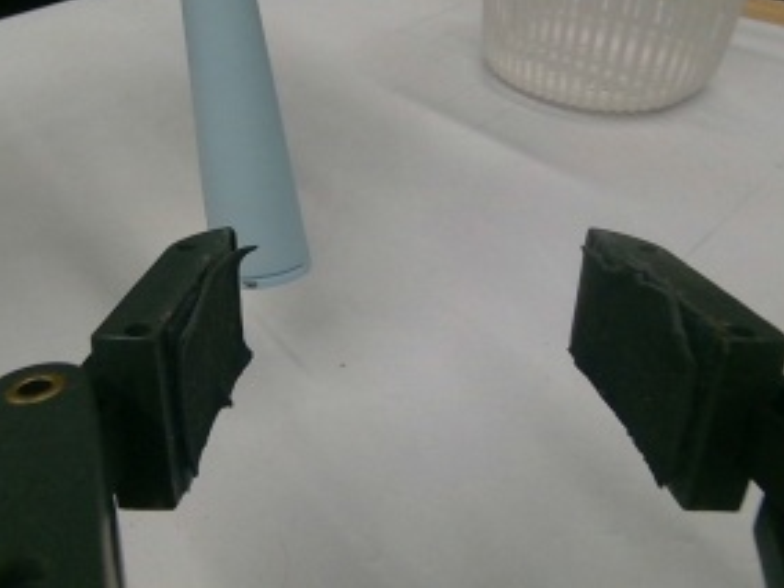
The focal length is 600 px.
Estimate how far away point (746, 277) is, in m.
0.21
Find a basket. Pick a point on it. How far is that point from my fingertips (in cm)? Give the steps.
Where the fingertips would meet: at (408, 291), depth: about 11.2 cm
Basket: at (616, 9), depth: about 26.7 cm
Ahead = object depth - fingertip depth = 26.7 - 11.2 = 15.5 cm
Right of the fingertips: about 10.6 cm
Down from the fingertips: about -11.7 cm
Straight-line distance = sqrt(ahead^2 + right^2 + down^2) = sqrt(15.5^2 + 10.6^2 + (-11.7)^2) = 22.1 cm
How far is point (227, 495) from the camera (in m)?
0.17
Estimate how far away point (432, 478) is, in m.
0.17
